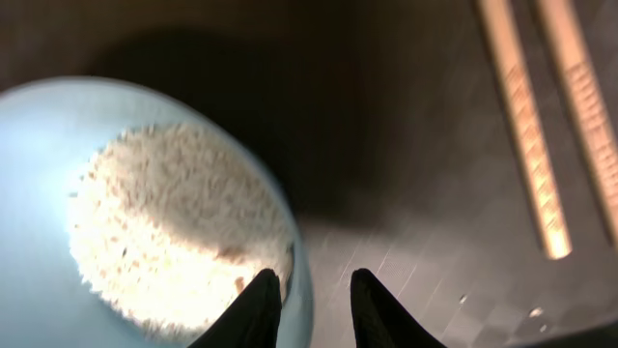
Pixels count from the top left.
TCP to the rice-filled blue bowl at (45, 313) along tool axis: 1.2cm
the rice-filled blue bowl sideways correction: 10.0cm to the left
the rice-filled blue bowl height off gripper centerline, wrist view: 2.7cm down
